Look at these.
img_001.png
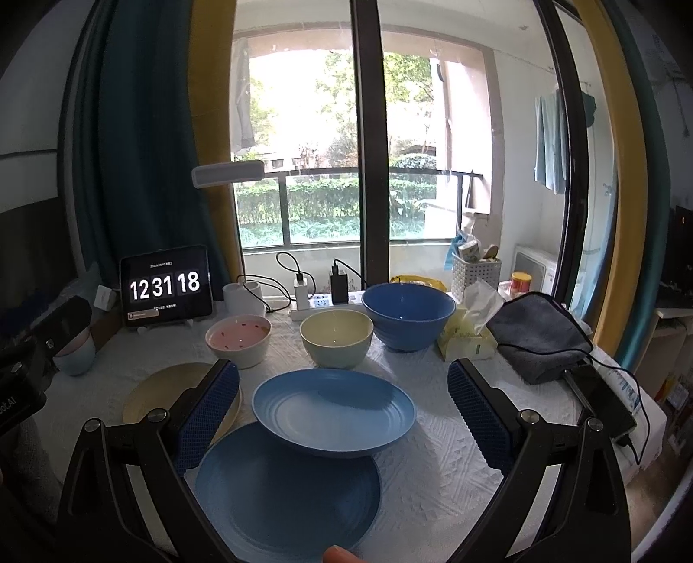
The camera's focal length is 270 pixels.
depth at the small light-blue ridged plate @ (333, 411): 0.32m
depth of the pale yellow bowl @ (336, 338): 0.47m
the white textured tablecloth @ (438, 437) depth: 0.27m
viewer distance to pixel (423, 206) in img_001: 2.19m
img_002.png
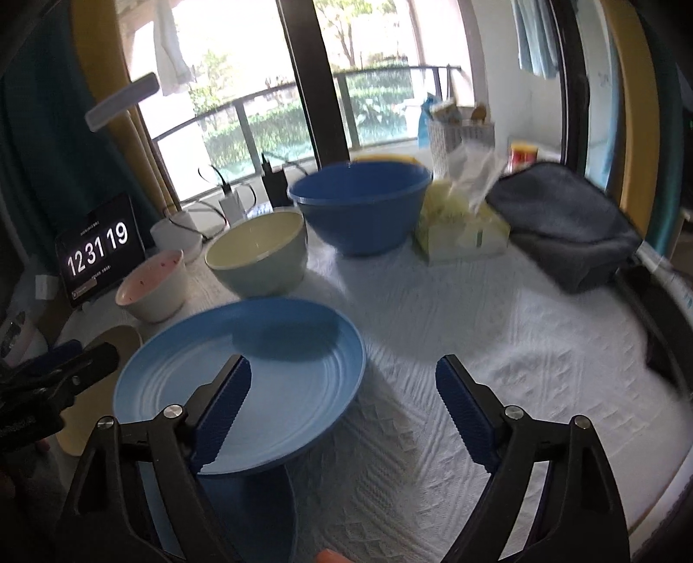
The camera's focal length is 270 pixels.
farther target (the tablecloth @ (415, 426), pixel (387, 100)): pixel (387, 100)
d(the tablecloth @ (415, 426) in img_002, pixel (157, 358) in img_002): 0.22m
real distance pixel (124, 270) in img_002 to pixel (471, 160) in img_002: 0.62m
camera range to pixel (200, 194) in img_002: 1.83m
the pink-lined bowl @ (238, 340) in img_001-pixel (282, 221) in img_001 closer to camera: the pink-lined bowl @ (238, 340) in img_001
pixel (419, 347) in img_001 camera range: 0.43m
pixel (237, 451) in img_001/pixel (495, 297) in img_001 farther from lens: pixel (495, 297) in img_001
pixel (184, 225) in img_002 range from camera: 0.42m
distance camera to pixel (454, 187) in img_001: 2.13m
